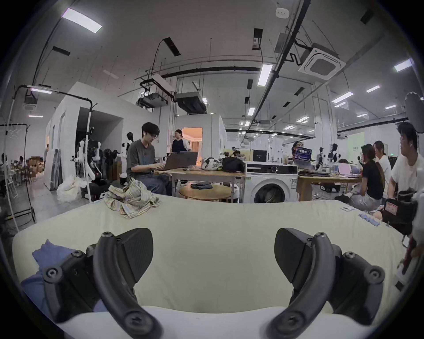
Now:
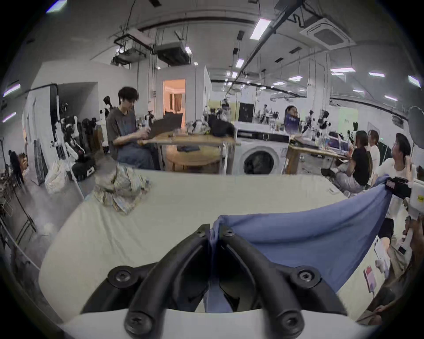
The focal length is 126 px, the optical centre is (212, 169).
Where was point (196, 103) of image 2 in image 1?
[212, 151]
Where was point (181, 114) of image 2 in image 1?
[196, 153]
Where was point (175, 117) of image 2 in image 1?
[191, 154]
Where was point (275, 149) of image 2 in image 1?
[284, 181]
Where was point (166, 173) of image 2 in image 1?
[177, 197]
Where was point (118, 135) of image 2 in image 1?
[137, 163]
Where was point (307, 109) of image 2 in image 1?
[317, 148]
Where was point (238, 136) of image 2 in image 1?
[248, 170]
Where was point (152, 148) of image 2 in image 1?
[167, 182]
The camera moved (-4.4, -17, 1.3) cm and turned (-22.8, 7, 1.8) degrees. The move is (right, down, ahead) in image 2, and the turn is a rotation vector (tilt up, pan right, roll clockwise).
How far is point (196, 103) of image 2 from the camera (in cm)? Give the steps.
Same point in image 1: (212, 151)
Lens distortion: too large to triangulate
Estimated depth ≈ 530.5 cm
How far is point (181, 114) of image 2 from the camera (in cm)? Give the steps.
Same point in image 1: (196, 153)
Lens distortion: too large to triangulate
Estimated depth ≈ 148.5 cm
